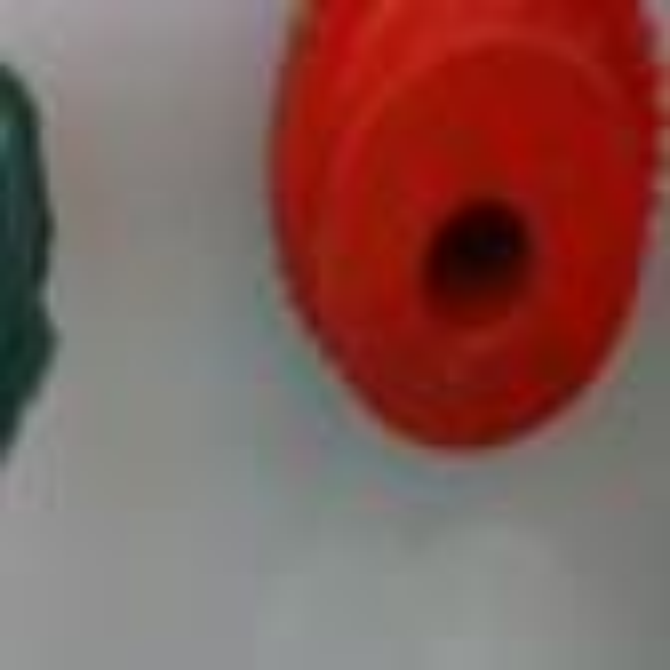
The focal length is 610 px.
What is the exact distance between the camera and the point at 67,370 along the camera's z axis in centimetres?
21.5

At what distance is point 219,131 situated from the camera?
0.644 ft

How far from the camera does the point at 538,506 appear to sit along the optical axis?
253 millimetres

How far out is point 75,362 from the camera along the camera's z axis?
0.214 meters

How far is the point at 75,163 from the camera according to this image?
7.64 inches

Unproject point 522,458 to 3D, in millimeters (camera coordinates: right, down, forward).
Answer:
(78, 52, 246)

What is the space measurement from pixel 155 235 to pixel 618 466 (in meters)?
0.223

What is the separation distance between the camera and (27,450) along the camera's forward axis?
0.731 ft

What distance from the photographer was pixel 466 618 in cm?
25.9

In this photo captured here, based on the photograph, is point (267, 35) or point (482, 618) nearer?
point (267, 35)

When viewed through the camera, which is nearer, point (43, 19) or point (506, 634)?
point (43, 19)

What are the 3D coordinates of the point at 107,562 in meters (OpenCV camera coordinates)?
(-0.098, 0.096, 0.238)

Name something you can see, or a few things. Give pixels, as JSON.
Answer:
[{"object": "red gear", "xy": [458, 219]}]

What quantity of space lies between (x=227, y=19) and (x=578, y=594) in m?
0.288

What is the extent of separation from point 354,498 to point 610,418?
0.392 ft

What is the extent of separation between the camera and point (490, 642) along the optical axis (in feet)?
0.865

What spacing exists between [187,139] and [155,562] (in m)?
0.169
